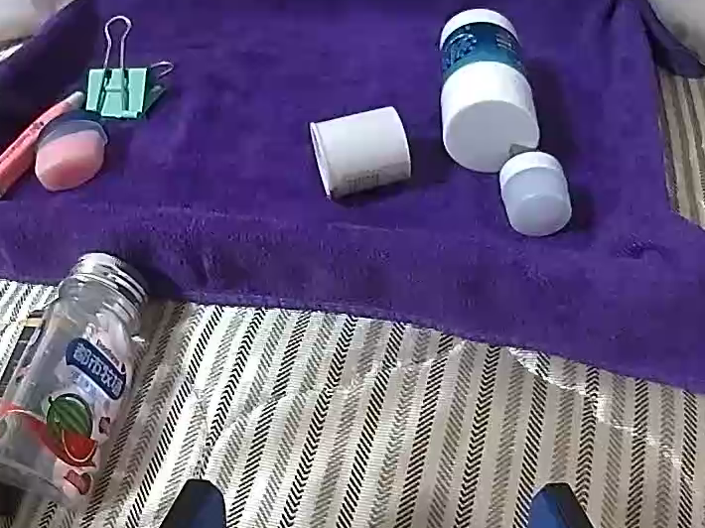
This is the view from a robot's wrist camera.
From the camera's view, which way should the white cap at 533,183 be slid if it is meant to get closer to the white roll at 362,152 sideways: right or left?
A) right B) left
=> B
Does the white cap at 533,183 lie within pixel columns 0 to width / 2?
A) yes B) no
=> B
